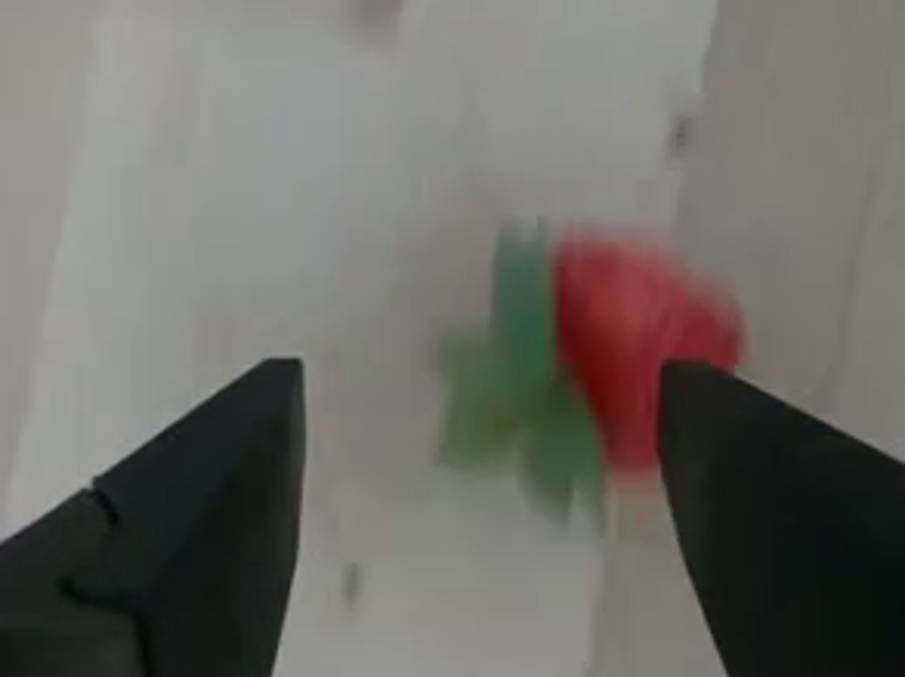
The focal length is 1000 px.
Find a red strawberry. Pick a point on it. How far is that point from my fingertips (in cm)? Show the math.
Where the fingertips would meet: pixel (489, 415), depth ≈ 11.0 cm
Red strawberry: pixel (640, 319), depth ≈ 14.6 cm
Ahead = object depth - fingertip depth = 14.6 - 11.0 = 3.6 cm
Right of the fingertips ≈ 2.5 cm
Down from the fingertips ≈ -0.7 cm
Distance = √(ahead² + right² + down²) = √(3.6² + 2.5² + (-0.7)²) = 4.4 cm
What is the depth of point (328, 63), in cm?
15.6
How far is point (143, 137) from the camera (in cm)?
15.8
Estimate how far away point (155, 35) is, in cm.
15.8
